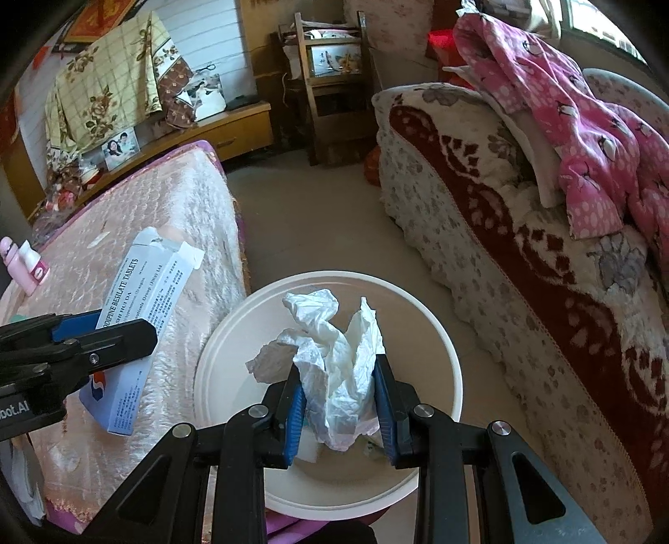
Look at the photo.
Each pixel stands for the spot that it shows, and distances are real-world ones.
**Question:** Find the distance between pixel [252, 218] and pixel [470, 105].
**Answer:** 93.5 cm

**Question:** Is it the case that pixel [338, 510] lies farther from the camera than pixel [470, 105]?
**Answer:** No

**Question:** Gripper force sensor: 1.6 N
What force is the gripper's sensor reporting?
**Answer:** The gripper's sensor is reporting 1.6 N.

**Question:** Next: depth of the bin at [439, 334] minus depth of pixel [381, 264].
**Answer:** -56.1 cm

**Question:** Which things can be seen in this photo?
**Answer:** A crumpled white tissue, a round white bin, a blue and white carton, two black grippers, a pink bottle, a small wooden chair, and patterned and pink blankets.

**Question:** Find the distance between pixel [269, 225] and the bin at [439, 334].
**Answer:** 90.7 cm

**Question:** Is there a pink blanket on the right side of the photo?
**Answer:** Yes, there is.

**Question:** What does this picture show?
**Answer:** In a cluttered room, a black gripper holds a crumpled white tissue over a round white bin, with a pink-covered surface on the left and patterned bedding on the right.

